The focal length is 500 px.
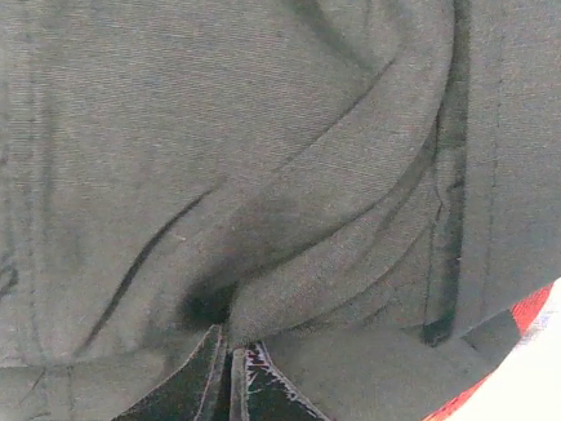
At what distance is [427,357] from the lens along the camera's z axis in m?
0.155

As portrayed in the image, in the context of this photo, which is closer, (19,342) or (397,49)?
(397,49)

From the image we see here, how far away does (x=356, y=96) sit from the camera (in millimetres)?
122

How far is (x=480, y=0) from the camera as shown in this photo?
4.50 inches

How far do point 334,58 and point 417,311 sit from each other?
76 millimetres

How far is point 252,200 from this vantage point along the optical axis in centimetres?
12.6

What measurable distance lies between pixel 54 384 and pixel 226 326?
0.204ft

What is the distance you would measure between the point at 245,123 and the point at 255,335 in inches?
2.23

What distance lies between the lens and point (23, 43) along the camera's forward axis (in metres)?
0.111

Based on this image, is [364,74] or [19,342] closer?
[364,74]

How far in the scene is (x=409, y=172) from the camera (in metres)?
0.131

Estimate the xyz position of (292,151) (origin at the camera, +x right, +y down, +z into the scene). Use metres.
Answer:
(0.003, -0.014, 0.123)

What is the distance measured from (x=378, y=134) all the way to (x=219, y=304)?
63 mm

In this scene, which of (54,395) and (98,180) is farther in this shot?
(54,395)

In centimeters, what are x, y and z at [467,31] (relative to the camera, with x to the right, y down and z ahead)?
(4.2, -4.0, 11.7)

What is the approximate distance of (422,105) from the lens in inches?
4.76

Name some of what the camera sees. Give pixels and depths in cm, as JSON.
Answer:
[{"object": "shirt", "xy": [231, 129], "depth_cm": 12.0}]

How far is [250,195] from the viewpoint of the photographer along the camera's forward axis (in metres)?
0.126
